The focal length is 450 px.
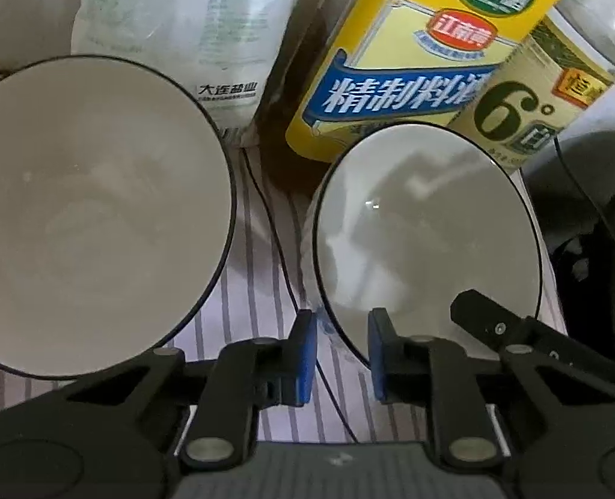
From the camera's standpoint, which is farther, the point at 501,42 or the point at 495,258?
the point at 495,258

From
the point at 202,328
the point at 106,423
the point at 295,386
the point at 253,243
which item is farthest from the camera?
the point at 253,243

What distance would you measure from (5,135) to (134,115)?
0.174ft

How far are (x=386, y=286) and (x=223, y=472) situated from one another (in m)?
0.140

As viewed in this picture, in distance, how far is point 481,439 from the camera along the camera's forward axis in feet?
0.206

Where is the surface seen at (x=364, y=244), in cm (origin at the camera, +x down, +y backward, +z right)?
(-0.2, -18.7, 2.4)

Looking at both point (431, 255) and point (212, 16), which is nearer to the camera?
point (212, 16)

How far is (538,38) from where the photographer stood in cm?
16.6

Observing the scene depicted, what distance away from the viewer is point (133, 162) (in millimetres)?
166

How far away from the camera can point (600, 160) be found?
14.12 inches

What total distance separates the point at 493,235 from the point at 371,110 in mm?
80

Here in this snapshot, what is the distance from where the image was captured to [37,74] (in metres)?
0.139

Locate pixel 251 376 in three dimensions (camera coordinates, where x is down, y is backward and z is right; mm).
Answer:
(25, -87, -11)

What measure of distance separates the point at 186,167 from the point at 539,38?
161mm

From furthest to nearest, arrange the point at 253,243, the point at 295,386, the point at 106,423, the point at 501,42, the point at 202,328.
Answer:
the point at 253,243, the point at 202,328, the point at 501,42, the point at 295,386, the point at 106,423

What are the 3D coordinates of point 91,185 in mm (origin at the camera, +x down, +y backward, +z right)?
(-25, -168, -89)

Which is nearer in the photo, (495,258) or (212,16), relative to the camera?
(212,16)

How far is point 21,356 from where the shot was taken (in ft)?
0.360

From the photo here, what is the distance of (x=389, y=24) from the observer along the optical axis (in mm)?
139

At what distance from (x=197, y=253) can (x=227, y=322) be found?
0.057 meters

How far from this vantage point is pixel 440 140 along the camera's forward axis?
0.613 ft

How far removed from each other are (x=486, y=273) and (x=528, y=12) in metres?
0.116

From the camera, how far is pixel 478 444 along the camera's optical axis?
61mm
